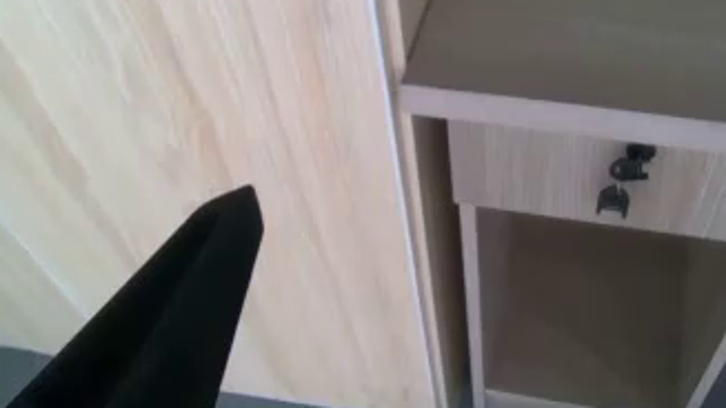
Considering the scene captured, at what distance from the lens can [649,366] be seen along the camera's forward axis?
86.0cm

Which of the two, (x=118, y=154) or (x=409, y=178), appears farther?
(x=118, y=154)

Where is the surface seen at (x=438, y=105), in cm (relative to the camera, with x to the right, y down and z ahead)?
(4.9, -6.3, 46.0)

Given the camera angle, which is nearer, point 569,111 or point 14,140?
point 569,111

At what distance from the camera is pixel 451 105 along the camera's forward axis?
45.7cm

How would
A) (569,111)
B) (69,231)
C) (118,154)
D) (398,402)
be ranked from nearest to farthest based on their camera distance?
(569,111), (118,154), (69,231), (398,402)

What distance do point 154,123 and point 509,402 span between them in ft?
1.868

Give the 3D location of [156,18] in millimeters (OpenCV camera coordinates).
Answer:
(-127, -115, 473)

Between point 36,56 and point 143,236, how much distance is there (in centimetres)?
21.1

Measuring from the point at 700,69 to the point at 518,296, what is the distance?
56.2 cm

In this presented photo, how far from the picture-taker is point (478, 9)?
49.9 centimetres

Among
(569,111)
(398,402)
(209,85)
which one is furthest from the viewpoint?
(398,402)

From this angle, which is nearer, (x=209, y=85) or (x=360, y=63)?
(x=360, y=63)

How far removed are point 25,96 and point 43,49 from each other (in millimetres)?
65

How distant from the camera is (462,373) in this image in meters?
0.895

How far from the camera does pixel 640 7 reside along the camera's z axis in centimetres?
48.2

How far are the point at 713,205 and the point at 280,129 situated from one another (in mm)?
311

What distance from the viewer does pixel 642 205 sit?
0.492 meters

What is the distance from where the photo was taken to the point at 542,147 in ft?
1.556

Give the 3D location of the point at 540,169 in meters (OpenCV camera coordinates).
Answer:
(0.125, -0.024, 0.494)

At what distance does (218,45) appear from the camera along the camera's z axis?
476 millimetres

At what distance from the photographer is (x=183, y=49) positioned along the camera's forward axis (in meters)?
0.489

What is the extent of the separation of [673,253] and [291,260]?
58.5cm
